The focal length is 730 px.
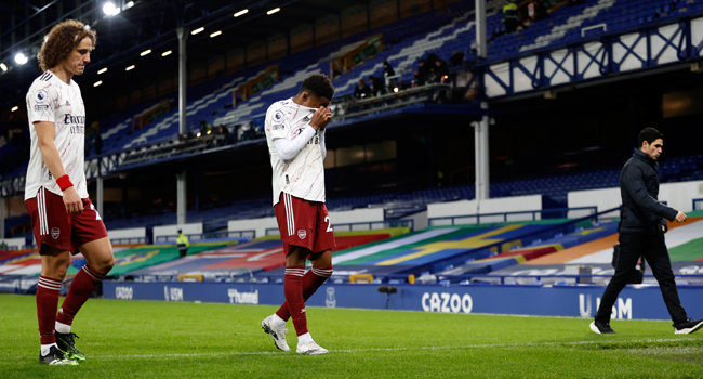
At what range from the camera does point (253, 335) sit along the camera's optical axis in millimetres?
7176

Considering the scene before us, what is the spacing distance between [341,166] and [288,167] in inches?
1231

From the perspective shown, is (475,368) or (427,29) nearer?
(475,368)

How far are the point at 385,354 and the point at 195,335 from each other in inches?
118

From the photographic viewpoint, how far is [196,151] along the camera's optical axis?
106 feet

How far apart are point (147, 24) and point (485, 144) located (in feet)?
66.7

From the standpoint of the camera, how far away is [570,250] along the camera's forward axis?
1544cm

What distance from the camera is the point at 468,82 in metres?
22.0

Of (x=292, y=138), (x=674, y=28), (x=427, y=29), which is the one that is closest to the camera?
(x=292, y=138)

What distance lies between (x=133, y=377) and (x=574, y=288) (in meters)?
8.55

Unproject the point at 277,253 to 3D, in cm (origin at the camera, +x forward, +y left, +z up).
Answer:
(2325, 236, -205)

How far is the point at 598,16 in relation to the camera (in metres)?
22.7

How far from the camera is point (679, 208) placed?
17172mm

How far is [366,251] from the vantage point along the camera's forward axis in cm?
2086

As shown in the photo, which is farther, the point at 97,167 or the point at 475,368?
the point at 97,167

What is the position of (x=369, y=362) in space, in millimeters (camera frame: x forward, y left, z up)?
(4441, -109, -1050)

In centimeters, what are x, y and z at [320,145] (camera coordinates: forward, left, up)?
(529, 22, 32)

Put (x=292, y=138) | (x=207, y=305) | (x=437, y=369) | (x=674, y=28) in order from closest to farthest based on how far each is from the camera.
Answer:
(x=437, y=369) → (x=292, y=138) → (x=207, y=305) → (x=674, y=28)

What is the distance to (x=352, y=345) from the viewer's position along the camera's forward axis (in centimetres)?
577

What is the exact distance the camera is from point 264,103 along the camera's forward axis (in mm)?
36000

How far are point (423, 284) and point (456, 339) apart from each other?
7.02 metres

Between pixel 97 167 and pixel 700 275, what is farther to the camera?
pixel 97 167

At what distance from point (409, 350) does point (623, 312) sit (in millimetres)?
6302
